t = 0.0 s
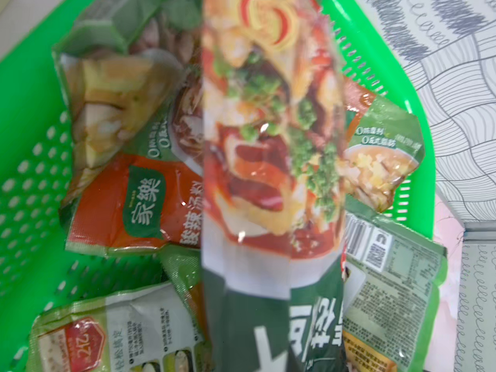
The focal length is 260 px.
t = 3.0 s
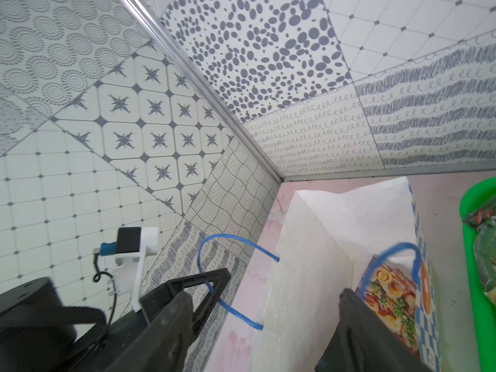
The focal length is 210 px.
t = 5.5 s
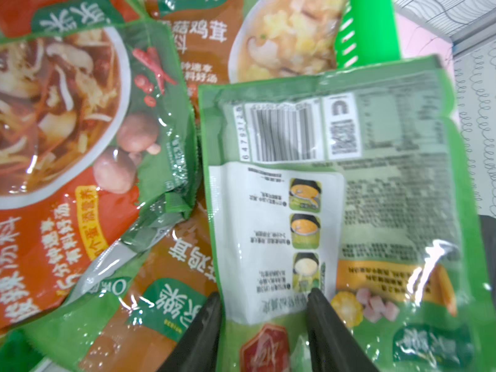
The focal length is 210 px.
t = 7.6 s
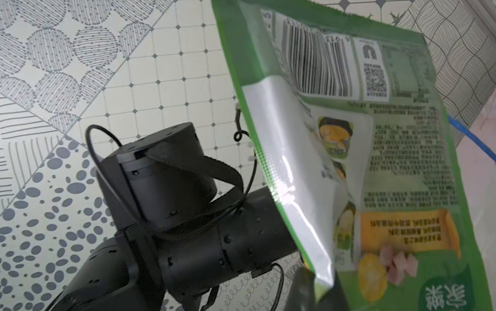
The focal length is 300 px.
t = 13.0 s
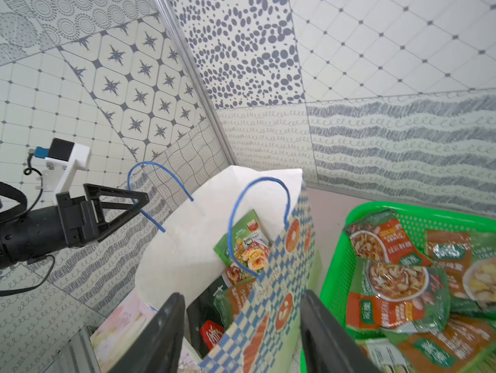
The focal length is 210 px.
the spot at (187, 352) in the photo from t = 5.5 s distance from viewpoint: 6.5 centimeters
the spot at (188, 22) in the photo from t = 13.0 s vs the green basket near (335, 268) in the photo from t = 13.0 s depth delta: 23.2 centimeters
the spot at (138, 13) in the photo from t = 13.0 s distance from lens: 57.7 centimeters
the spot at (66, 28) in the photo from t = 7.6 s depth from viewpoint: 49.4 centimeters
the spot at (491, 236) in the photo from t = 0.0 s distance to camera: 50.7 centimeters
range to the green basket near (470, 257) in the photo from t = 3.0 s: 27.8 centimeters
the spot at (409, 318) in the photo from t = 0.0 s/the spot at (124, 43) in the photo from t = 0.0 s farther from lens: the spot at (409, 318) in the photo from t = 0.0 s
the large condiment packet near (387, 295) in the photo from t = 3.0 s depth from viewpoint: 28.7 centimeters
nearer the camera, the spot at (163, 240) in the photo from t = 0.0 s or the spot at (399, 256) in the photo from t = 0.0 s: the spot at (163, 240) in the photo from t = 0.0 s
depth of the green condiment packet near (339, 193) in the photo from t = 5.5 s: 9.3 centimeters
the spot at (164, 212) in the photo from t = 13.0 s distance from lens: 74.2 centimeters
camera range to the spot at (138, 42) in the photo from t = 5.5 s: 10.8 centimeters
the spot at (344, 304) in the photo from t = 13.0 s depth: 41.5 centimeters
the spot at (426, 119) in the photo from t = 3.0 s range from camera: 41.7 centimeters
